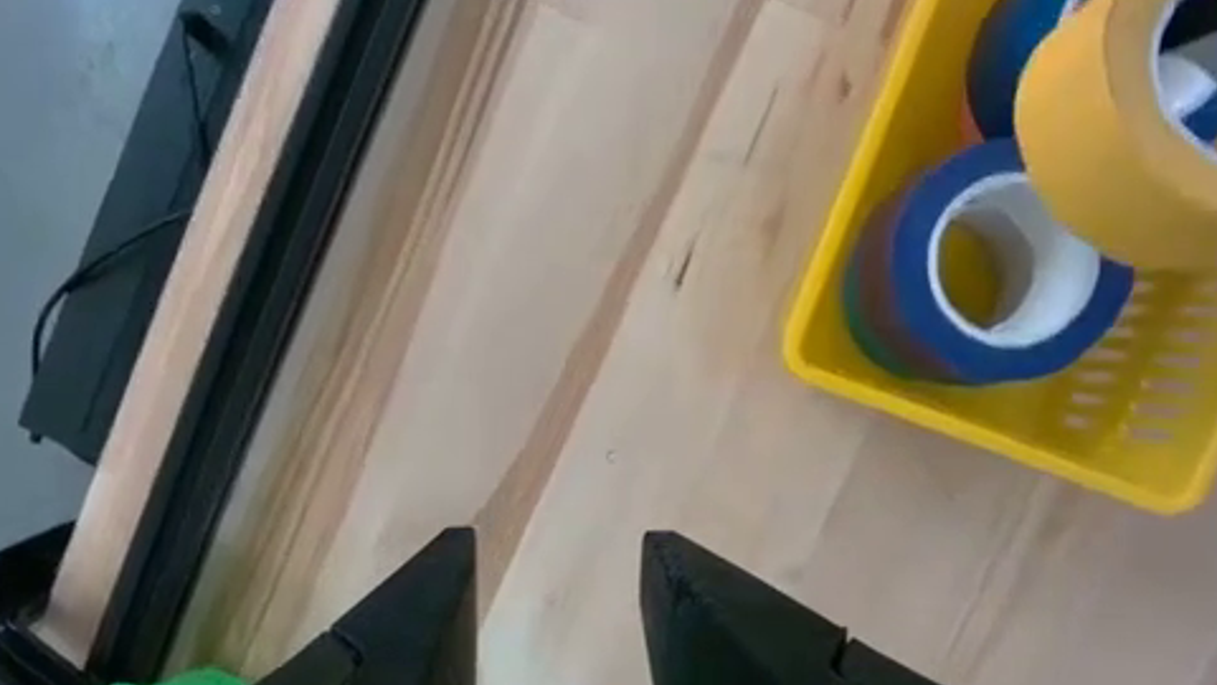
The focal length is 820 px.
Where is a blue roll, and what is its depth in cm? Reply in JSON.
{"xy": [1068, 290], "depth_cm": 21.0}
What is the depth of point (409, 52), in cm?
25.7
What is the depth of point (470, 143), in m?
0.259
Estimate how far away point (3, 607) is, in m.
0.268
